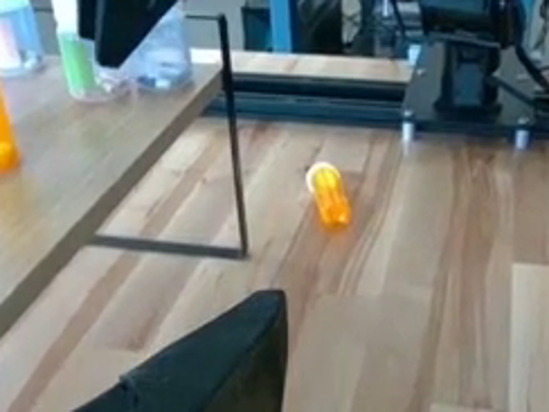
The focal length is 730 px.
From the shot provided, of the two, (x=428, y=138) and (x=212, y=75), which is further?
(x=428, y=138)

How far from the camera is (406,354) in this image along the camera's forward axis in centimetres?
44.5

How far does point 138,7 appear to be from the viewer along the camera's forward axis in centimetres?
38.4

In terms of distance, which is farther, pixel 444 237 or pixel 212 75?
pixel 444 237

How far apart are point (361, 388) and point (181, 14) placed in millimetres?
243

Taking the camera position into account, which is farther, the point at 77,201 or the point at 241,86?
the point at 241,86

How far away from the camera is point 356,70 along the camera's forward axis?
2.725 ft

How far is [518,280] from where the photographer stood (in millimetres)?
497

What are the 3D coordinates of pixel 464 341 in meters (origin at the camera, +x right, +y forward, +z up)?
(0.121, 0.449, -0.085)

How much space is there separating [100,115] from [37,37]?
0.305ft

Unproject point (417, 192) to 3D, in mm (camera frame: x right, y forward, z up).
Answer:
(122, 608, 11)

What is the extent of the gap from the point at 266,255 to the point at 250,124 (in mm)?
229

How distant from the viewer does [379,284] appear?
50.8 centimetres

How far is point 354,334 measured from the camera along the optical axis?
467 millimetres

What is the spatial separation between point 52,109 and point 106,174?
0.293 feet

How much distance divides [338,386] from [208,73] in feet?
0.684

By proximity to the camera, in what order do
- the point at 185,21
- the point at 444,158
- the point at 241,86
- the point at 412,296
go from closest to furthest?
the point at 185,21
the point at 412,296
the point at 444,158
the point at 241,86

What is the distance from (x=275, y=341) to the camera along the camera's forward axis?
9.4 centimetres

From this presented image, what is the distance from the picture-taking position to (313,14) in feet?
6.626

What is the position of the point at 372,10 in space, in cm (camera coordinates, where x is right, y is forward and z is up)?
(34.3, 250.3, 67.9)

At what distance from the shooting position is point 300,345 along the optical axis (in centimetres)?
46.4

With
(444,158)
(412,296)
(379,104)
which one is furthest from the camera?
(379,104)

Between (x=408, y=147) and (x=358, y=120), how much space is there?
2.69 inches
